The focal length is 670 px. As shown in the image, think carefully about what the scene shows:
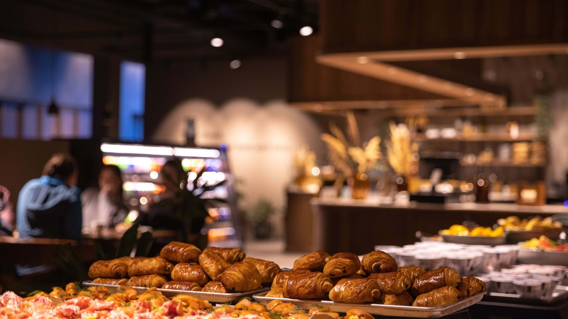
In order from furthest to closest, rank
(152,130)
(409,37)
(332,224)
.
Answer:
(152,130) → (332,224) → (409,37)

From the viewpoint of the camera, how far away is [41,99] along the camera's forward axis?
12.8 metres

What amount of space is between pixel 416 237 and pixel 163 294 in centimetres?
481

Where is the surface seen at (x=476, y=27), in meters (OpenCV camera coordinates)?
(1.42, -0.97, 4.93)

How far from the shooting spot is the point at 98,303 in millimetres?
1896

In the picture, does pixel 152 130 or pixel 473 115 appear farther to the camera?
pixel 152 130

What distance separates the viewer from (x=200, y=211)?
164 inches

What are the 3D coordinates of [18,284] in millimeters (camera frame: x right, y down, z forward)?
(-1120, 527, 2830)

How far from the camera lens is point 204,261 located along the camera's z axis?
2.27 meters

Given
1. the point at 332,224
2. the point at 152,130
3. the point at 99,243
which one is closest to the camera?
the point at 99,243

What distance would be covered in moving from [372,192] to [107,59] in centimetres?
558

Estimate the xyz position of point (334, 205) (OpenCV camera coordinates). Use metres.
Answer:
(0.55, 0.50, 7.25)

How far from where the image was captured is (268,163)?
13.9 m

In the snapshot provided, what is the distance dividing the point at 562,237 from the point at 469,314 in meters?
1.69

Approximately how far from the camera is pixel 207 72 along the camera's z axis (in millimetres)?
14523

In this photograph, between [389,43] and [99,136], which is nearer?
[389,43]

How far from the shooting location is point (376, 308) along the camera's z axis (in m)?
1.92

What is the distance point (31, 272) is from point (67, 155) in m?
1.11

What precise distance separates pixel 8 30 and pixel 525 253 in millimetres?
9329

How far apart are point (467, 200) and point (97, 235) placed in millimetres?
3824

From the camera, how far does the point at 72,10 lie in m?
11.2

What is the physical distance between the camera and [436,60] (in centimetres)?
845

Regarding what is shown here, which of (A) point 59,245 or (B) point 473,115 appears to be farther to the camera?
(B) point 473,115
